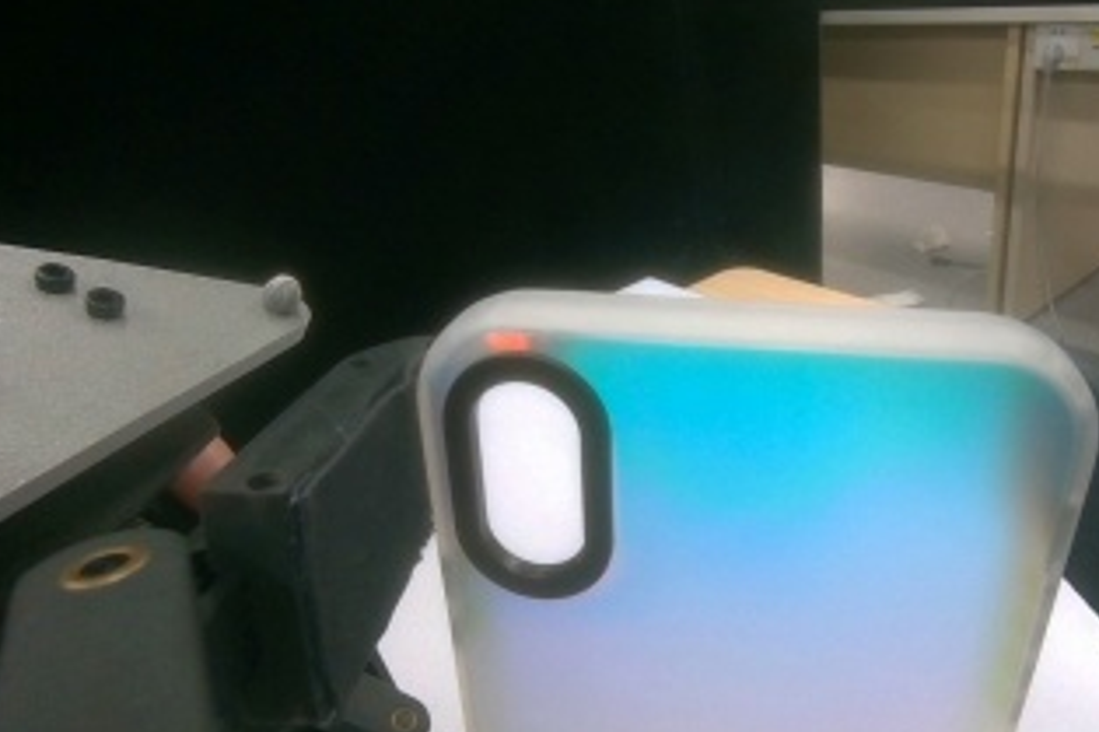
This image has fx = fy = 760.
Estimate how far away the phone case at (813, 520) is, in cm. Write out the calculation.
Actual span ≈ 6.7 cm
Edge pixels: (439, 520), (1076, 520)
Span in the image = 1076 - 439 = 637 px
Depth = focal length × actual span / span in the image = 760 × 6.7 / 637 = 8.0 cm
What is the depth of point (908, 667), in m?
0.085
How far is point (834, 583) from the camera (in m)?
0.082
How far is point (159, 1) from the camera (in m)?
0.922
